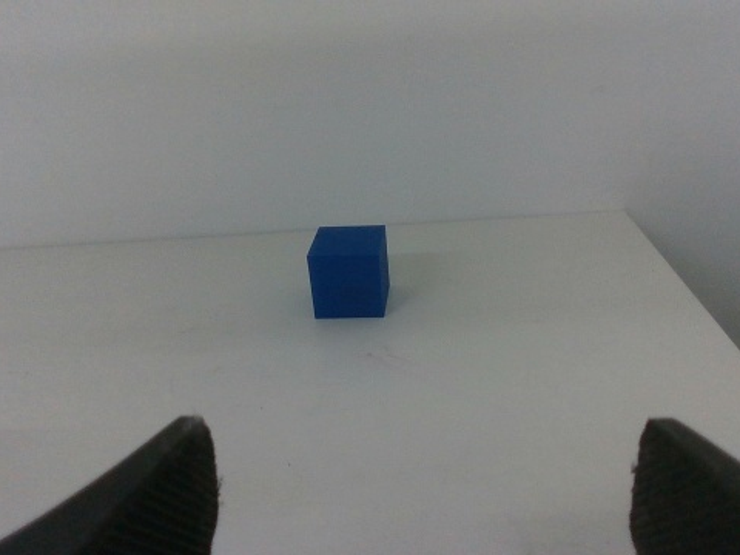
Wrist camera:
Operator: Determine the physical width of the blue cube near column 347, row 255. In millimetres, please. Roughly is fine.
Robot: 54 mm, roughly.
